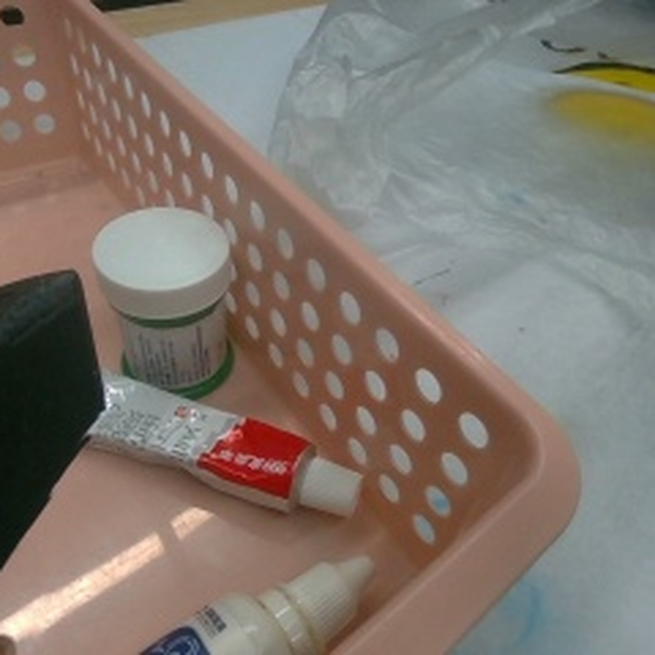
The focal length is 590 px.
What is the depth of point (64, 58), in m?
0.261
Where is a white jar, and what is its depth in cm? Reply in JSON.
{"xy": [159, 246], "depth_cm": 17.9}
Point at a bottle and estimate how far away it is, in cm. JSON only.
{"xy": [287, 620], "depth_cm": 14.1}
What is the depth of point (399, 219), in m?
0.294
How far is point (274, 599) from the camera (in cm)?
14.5
